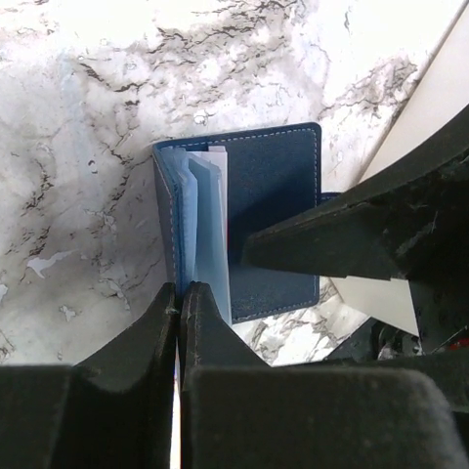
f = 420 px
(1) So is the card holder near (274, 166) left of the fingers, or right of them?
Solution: right
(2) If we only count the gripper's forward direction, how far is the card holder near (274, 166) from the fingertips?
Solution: about 2.6 inches
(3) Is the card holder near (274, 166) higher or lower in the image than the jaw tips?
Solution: higher
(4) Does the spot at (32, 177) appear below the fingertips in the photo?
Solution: no
